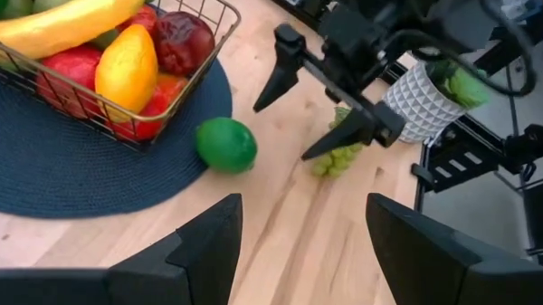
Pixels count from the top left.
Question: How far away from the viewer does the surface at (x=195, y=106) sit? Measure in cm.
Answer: Close to 43.4 centimeters.

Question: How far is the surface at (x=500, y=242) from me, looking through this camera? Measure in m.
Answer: It's about 1.866 meters away.

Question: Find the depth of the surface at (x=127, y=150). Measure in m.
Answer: Maybe 0.363 meters.

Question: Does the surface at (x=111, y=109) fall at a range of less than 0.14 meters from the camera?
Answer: no

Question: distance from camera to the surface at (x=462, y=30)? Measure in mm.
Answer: About 247 millimeters.

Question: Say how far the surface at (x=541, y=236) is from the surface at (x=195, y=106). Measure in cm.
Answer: I get 252.9 centimeters.

